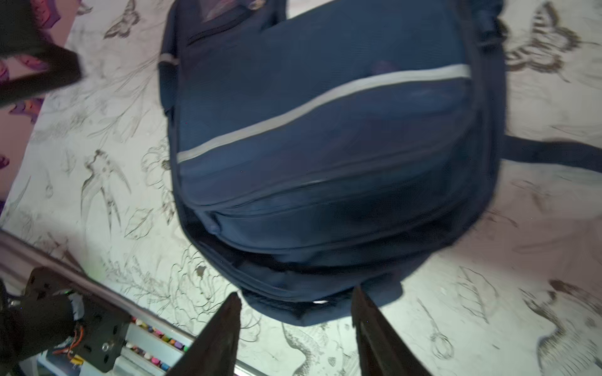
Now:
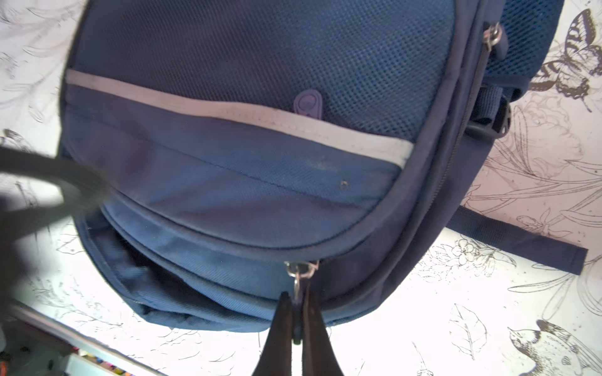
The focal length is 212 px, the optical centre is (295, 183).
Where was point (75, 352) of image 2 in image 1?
[133, 321]
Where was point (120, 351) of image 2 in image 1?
[167, 320]
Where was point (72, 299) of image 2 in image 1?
[133, 276]
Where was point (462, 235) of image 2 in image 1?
hidden
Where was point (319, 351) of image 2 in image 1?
on the gripper
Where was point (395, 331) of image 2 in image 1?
[405, 296]
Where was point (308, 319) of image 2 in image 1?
on the gripper
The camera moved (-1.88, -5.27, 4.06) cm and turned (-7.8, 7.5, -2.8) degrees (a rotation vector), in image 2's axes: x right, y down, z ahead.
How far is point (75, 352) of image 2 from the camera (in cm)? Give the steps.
In image 1: (133, 321)
Lens distortion: small, but non-square pixels can throw off triangulation
Depth ≈ 24.1 cm
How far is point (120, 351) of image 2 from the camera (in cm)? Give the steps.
In image 1: (167, 320)
Lens distortion: small, but non-square pixels can throw off triangulation
Depth ≈ 23.6 cm
